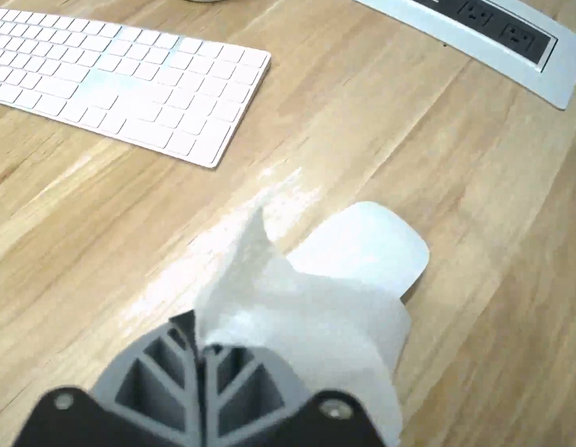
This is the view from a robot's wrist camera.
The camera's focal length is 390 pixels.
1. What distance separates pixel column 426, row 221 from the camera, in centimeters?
25.6 cm
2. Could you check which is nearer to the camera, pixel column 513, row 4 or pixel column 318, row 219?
pixel column 318, row 219
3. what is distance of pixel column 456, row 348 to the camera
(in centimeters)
22.2 cm
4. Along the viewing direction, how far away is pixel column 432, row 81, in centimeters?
31.1 cm
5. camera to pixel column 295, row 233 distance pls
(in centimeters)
24.7 cm
